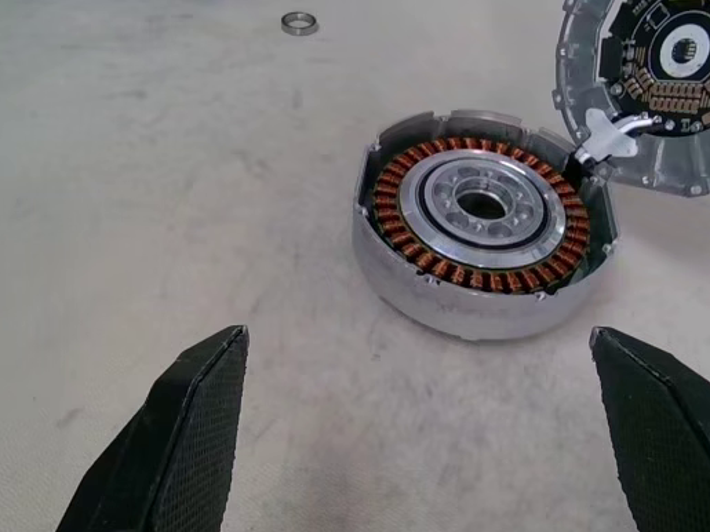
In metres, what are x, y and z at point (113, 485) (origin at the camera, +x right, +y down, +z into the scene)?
(-0.029, 0.026, 0.065)

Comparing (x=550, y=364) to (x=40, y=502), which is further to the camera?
(x=550, y=364)

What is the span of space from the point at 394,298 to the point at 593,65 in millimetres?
106

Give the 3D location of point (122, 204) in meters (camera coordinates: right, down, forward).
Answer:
(-0.092, -0.024, 0.215)

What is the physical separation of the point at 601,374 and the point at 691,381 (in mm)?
23

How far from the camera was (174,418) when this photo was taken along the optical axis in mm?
74

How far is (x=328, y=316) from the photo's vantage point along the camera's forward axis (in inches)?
7.33

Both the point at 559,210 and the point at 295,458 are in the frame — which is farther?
the point at 559,210

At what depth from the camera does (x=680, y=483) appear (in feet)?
0.24

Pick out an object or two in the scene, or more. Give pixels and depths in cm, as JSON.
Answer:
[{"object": "housing", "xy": [484, 241], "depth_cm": 17.6}]

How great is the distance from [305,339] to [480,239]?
0.215 feet

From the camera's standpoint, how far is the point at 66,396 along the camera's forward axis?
161mm

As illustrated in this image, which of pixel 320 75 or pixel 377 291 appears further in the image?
pixel 320 75

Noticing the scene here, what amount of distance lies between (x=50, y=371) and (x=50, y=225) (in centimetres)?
6.6

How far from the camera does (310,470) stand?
0.495 feet

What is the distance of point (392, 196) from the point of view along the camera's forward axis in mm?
191

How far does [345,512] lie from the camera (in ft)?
0.47

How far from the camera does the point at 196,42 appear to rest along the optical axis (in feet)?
0.98
